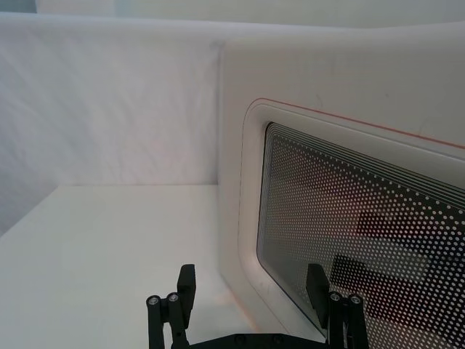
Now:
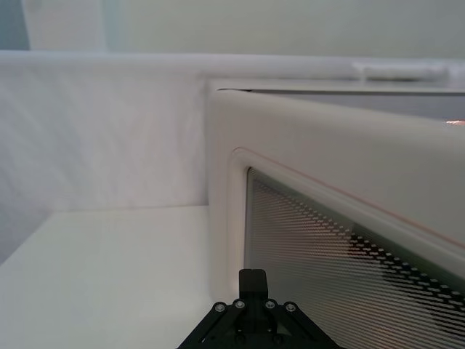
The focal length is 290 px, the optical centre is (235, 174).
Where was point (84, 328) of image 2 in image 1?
[85, 301]
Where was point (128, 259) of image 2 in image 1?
[133, 235]
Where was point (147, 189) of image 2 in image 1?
[154, 165]
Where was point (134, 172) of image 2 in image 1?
[142, 147]
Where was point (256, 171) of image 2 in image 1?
[276, 126]
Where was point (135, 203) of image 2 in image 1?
[142, 180]
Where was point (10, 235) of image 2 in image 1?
[14, 207]
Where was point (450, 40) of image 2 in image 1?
out of view
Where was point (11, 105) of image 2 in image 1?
[14, 70]
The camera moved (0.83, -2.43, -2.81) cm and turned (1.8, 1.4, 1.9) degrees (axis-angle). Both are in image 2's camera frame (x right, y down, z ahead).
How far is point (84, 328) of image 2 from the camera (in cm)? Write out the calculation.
Same point in image 1: (85, 301)
Lens distortion: small
Corrected for the turn = (85, 301) rotated by (-1.8, -1.4, -1.9) degrees = (78, 319)
Shift in y = 319 - 328 = -9 px, too small to triangulate
Depth by eye ≈ 33.1 cm
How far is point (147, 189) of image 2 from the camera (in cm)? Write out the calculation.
Same point in image 1: (154, 165)
Lens distortion: small
Corrected for the turn = (154, 165) rotated by (-1.8, -1.4, -1.9) degrees = (146, 177)
Shift in y = 177 - 189 = -12 px
Pixels from centre = 177 - 174 = 3 px
Depth = (focal length × move down - pixels from centre × move ahead) / shift = (290 × (-2.43) - 3 × (-2.81)) / (-12) = (-704.7 - (-8.43)) / (-12) = -696.27 / (-12) = 58.0 cm
